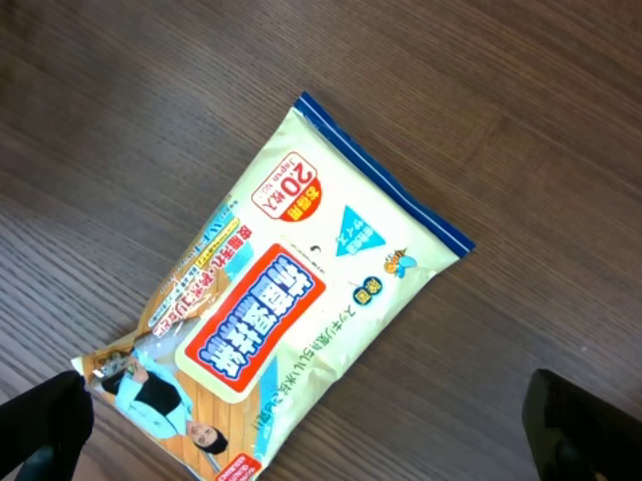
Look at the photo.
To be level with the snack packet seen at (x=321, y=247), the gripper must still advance 16 cm.
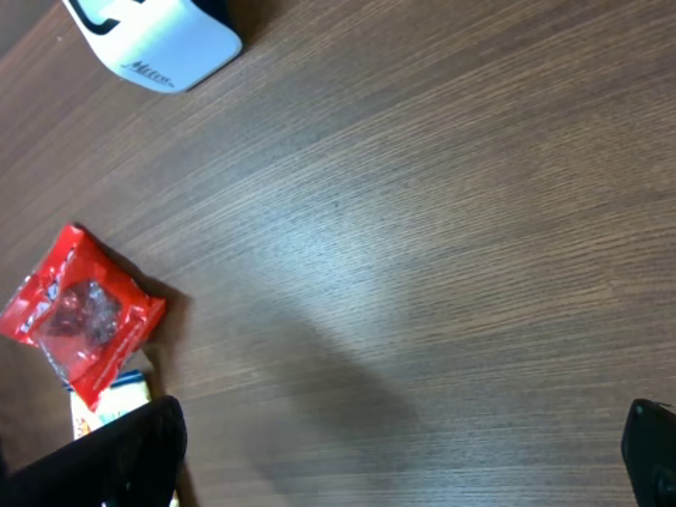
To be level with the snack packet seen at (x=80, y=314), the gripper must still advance 27 cm.
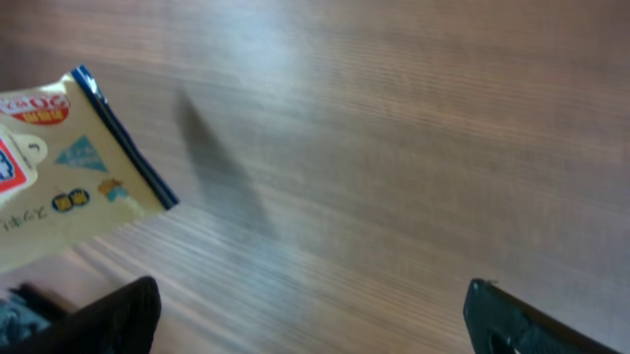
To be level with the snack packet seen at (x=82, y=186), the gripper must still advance 13 cm.
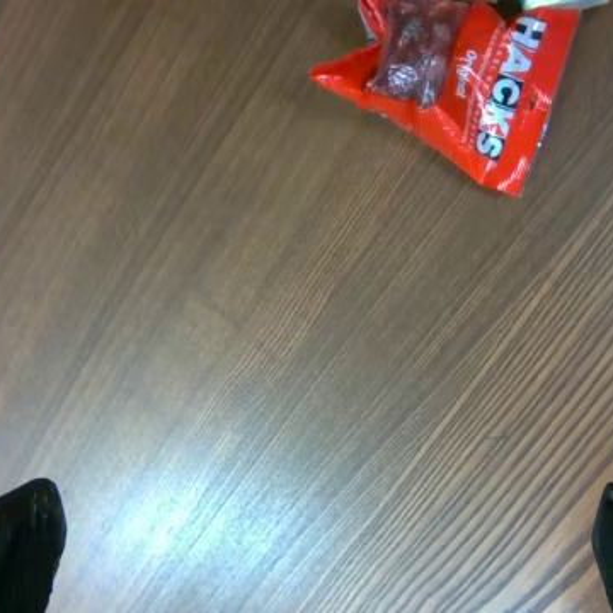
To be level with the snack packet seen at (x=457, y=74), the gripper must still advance 31 cm.
